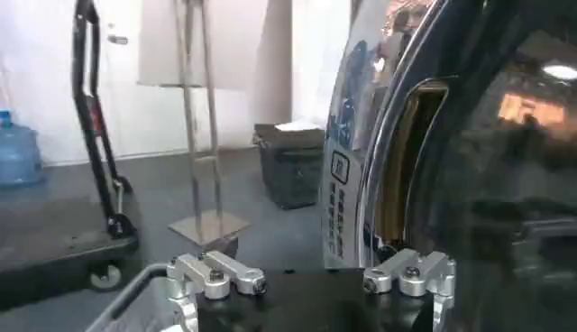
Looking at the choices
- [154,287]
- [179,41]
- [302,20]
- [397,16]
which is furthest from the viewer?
[302,20]

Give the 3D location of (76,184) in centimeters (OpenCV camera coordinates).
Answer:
(-154.0, 9.0, 211.1)

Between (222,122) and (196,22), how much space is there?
6.110ft

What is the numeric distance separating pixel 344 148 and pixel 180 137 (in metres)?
2.983

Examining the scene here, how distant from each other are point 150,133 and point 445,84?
303.9cm

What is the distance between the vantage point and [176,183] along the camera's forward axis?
6.777 feet

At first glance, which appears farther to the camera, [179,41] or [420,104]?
[179,41]

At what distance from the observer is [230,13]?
1.298 m

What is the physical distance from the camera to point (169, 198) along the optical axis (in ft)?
5.882

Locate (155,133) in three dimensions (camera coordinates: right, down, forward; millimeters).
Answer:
(-1314, -365, 2867)

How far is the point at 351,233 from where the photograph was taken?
0.837 ft

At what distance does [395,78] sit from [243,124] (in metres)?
3.024

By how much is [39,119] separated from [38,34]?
651 millimetres

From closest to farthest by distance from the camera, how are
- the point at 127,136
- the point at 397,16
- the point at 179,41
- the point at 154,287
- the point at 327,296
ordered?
the point at 327,296 < the point at 397,16 < the point at 154,287 < the point at 179,41 < the point at 127,136

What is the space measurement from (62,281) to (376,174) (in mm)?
1050

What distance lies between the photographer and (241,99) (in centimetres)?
306.7

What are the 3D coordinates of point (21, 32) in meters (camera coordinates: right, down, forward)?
(-2.044, -1.054, 2.240)

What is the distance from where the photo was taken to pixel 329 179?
10.92 inches

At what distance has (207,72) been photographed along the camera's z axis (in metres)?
1.280

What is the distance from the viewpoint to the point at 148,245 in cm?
126.4

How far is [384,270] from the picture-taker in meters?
0.144

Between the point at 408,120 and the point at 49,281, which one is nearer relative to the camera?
the point at 408,120

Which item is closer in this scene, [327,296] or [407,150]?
[327,296]
